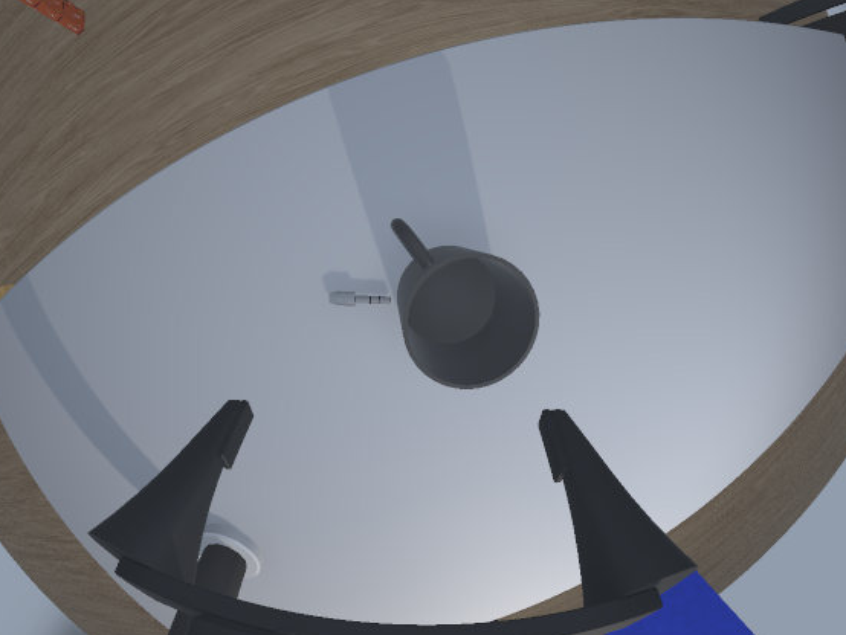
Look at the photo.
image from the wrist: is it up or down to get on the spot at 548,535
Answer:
down
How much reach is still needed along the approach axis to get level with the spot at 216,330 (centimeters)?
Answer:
16.3
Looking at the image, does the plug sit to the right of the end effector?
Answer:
No.
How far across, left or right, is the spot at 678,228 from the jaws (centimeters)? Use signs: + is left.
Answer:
-29.0
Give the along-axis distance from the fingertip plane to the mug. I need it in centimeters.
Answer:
18.9
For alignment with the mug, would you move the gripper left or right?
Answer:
right
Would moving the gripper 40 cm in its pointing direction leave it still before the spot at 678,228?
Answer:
No.
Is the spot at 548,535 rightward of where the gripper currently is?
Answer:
Yes.
